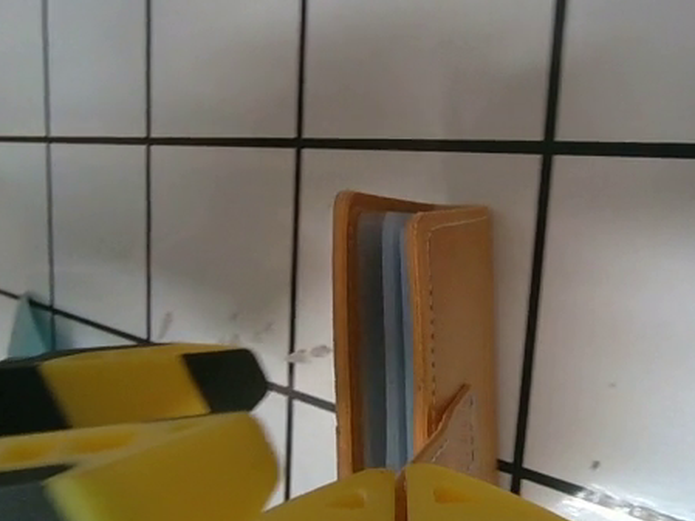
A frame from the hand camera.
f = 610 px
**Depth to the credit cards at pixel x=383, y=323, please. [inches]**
~5.1 inches

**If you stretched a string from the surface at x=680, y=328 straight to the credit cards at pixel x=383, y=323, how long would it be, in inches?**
~3.3 inches

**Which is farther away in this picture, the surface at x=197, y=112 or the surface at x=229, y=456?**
The surface at x=197, y=112

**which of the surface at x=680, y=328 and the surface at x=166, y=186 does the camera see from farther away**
The surface at x=166, y=186

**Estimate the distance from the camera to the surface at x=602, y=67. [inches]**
~6.4 inches

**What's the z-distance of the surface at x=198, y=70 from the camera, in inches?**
~10.7 inches

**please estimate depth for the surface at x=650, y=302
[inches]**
~6.3 inches

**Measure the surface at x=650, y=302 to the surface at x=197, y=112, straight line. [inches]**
~7.9 inches

